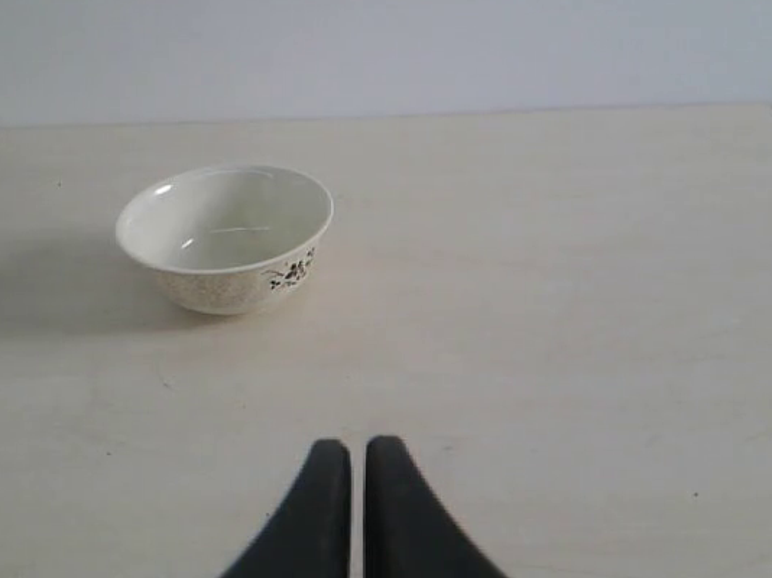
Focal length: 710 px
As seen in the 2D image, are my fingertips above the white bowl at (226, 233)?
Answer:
no
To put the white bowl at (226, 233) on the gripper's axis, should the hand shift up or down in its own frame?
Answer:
down
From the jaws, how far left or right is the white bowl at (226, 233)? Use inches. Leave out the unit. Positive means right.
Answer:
-3.3
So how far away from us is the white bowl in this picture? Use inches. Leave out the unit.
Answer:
18.6
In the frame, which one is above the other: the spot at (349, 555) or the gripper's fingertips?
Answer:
the gripper's fingertips
